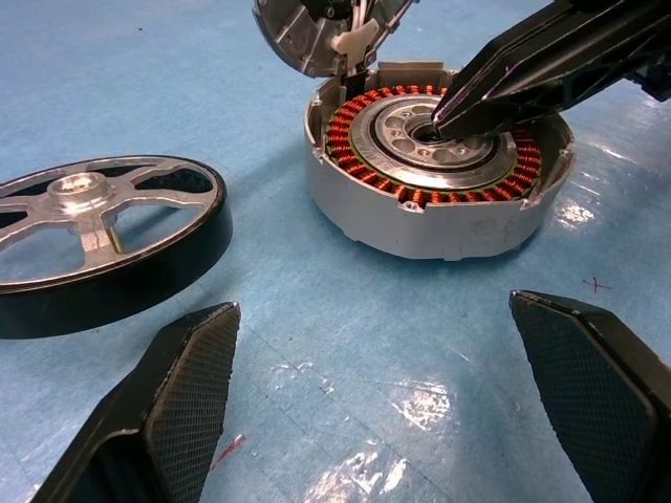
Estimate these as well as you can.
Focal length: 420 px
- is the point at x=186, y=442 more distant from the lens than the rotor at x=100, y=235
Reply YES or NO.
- NO.
